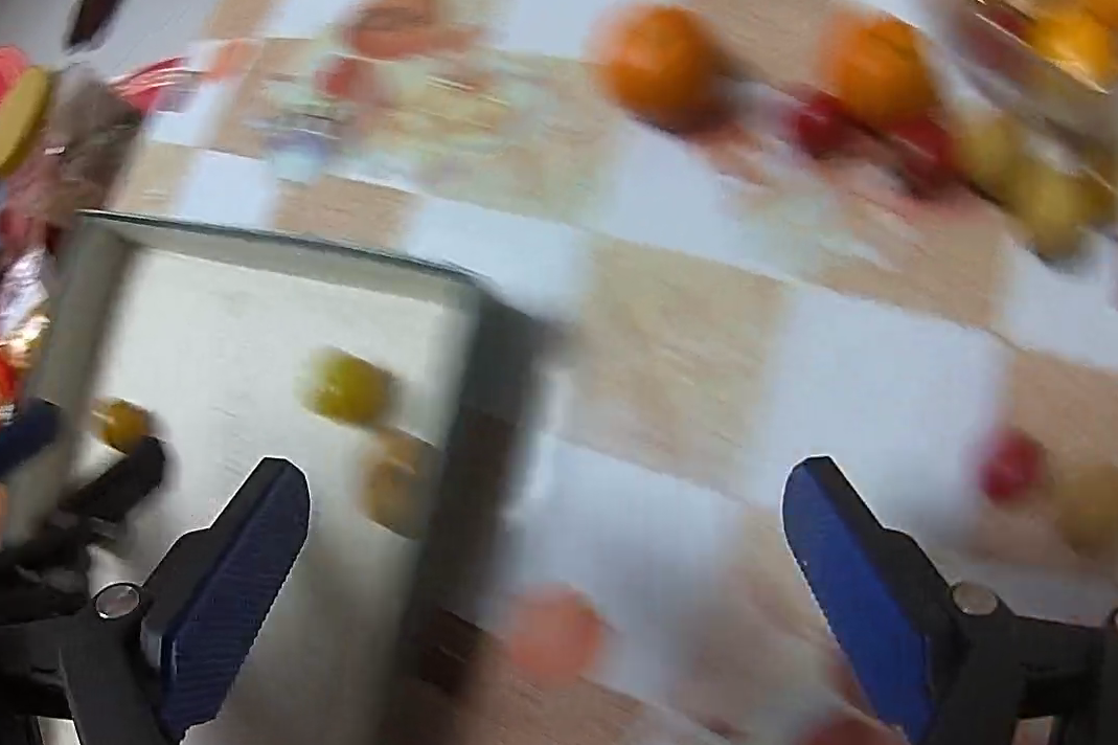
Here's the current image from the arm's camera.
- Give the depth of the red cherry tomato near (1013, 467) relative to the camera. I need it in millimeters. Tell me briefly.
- The distance from the camera to the red cherry tomato near (1013, 467) is 129 millimeters.
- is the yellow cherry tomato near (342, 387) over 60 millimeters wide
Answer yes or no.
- no
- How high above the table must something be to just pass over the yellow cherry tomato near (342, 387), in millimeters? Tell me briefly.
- The top of the yellow cherry tomato near (342, 387) is 23 millimeters above the table.
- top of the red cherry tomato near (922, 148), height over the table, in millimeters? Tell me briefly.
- The top of the red cherry tomato near (922, 148) is 19 millimeters above the table.
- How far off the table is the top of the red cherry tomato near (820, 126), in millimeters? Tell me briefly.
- The top of the red cherry tomato near (820, 126) is 16 millimeters above the table.
